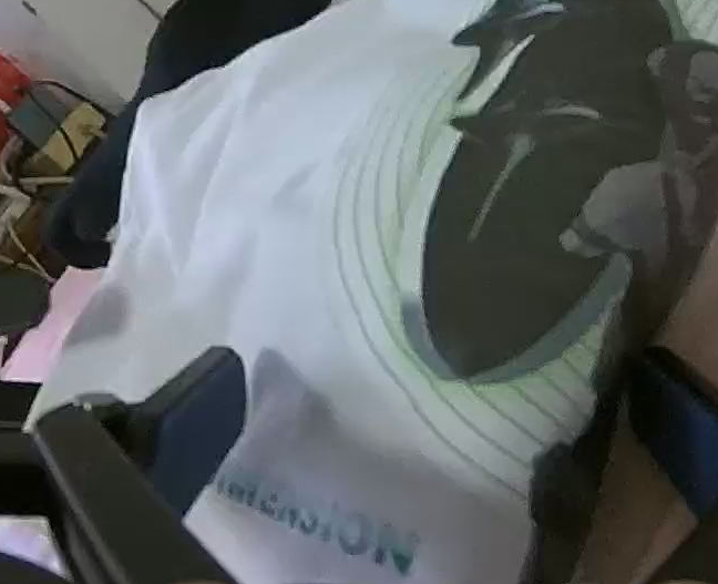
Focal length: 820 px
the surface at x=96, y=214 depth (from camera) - 452 mm
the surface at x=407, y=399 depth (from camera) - 126 mm
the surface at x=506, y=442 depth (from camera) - 118 mm
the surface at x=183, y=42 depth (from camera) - 439 mm
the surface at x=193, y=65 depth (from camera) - 432 mm
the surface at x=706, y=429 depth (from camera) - 102 mm
